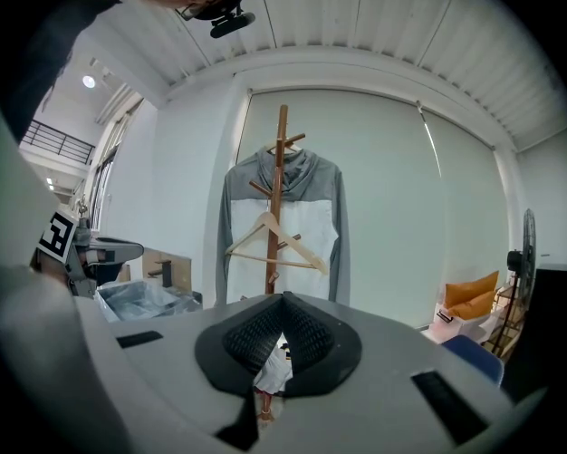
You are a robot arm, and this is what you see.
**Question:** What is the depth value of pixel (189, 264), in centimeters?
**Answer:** I'd say 72.9 centimeters.

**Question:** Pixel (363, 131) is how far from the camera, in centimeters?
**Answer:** I'd estimate 86.0 centimeters.

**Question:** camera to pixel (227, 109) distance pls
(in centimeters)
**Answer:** The depth is 80.6 centimeters.

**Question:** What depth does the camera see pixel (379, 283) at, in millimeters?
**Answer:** I'd estimate 744 millimeters.

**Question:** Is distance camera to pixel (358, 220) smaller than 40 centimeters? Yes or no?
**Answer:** No.

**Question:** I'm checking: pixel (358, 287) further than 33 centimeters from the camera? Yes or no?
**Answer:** Yes.

